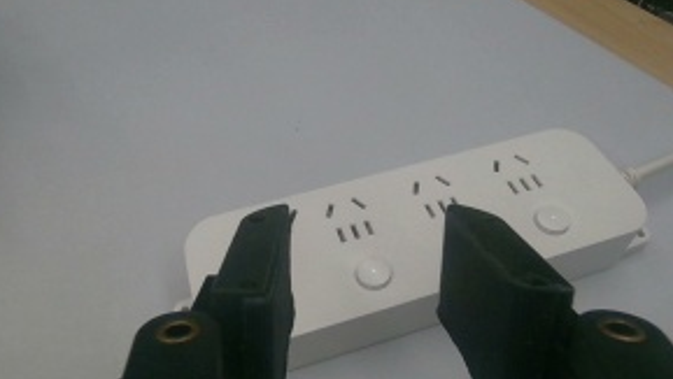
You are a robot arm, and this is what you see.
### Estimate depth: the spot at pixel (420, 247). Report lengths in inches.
8.5 inches or so.

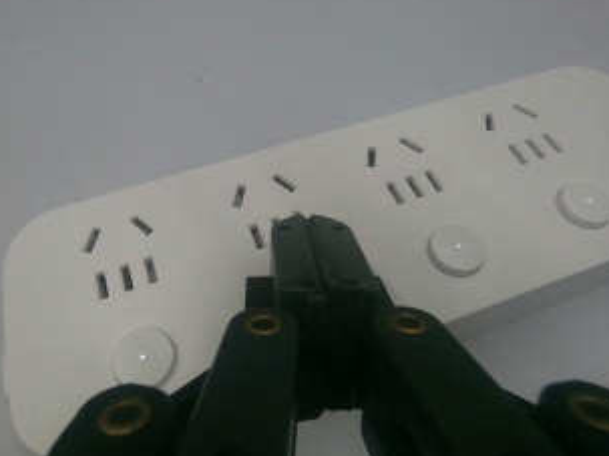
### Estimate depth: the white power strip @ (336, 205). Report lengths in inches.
4.9 inches or so.

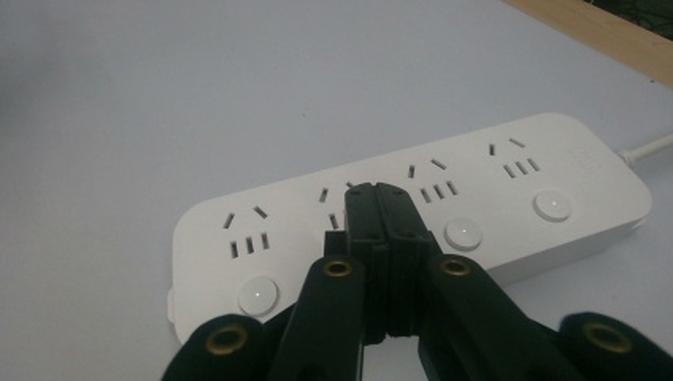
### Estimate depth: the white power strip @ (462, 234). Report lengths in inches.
5.4 inches or so.

